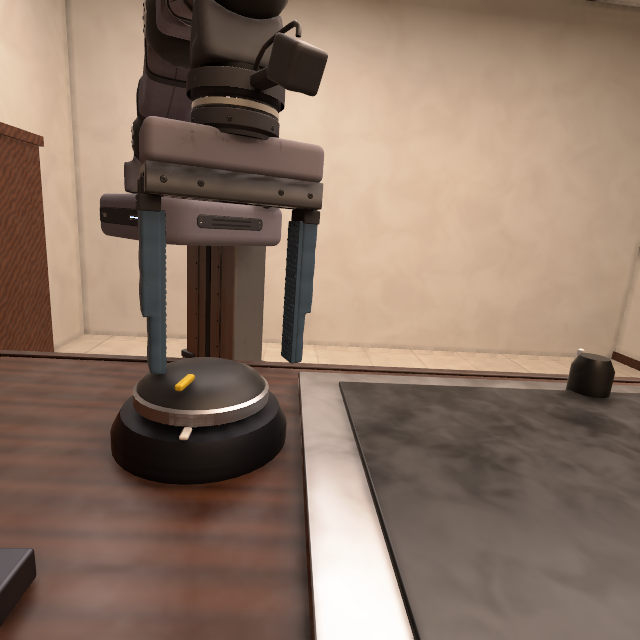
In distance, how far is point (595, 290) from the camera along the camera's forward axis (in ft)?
12.961

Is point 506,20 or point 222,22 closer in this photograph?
point 222,22

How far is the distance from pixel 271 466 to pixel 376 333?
3.633m

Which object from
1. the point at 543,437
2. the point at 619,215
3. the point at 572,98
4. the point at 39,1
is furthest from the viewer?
the point at 619,215

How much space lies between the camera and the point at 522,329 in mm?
3989

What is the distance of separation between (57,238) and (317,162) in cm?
354.5

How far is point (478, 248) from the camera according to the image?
12.406ft

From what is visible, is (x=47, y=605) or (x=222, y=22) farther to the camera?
(x=222, y=22)

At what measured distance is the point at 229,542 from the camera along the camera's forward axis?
0.761 feet

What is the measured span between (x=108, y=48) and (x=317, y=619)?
4107mm

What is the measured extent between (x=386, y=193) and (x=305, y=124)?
34.71 inches

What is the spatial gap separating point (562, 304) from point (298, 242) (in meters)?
4.296

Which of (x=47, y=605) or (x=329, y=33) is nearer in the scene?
(x=47, y=605)

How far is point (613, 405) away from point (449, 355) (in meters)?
3.562

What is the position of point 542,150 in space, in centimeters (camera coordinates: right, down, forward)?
(192.7, -146.8, 362.5)

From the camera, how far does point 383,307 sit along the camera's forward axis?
151.35 inches

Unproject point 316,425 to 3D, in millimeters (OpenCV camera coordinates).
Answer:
(-3, 86, 342)

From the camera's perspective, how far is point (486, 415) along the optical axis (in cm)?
37.0

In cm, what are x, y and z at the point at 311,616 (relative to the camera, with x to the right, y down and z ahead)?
(-0.4, 12.6, 17.8)

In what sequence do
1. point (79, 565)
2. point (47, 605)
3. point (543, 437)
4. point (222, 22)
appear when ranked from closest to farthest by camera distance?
point (47, 605)
point (79, 565)
point (222, 22)
point (543, 437)

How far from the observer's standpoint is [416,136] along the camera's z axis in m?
3.527

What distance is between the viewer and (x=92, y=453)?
30.7 cm

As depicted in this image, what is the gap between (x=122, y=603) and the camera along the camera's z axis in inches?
7.54
